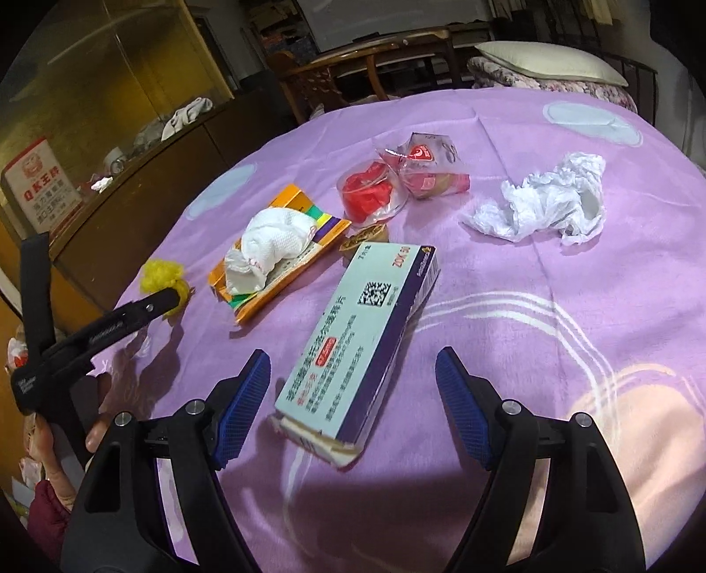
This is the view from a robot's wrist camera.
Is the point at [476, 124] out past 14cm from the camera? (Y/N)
Y

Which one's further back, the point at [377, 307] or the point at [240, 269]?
point at [240, 269]

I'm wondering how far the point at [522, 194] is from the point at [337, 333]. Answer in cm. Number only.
13.1

